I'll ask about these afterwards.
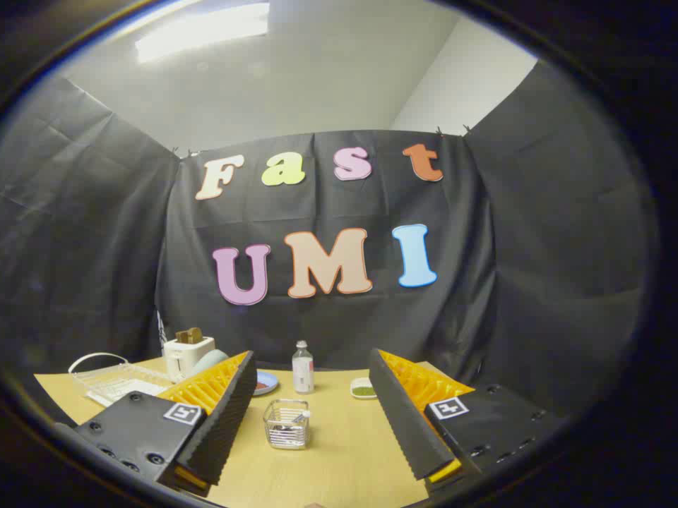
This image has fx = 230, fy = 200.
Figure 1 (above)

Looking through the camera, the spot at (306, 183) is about 109.4 cm away.
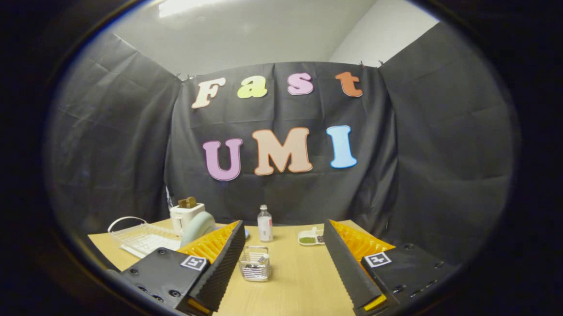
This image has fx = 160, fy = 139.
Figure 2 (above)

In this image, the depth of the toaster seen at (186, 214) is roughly 54.2 cm.
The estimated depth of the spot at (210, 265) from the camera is 6.3 cm.
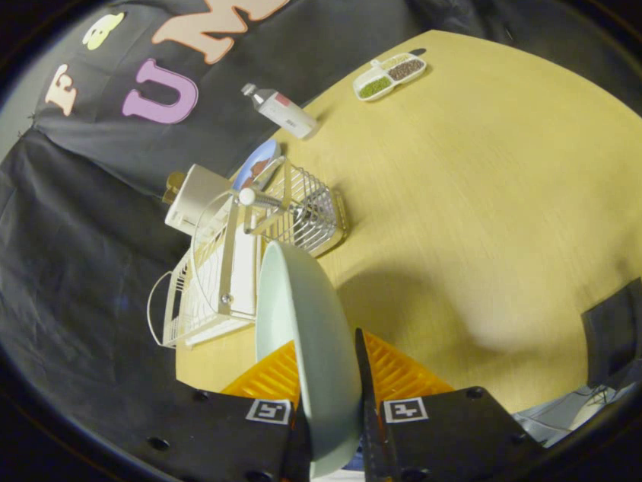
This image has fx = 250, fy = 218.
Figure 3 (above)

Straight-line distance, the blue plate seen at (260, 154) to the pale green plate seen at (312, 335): 64.7 cm.
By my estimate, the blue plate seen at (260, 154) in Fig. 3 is 63.2 cm from the camera.
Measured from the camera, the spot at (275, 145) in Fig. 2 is 97.6 cm away.
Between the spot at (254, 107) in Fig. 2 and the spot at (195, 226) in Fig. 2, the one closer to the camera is the spot at (195, 226) in Fig. 2.
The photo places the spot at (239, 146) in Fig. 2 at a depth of 99.8 cm.
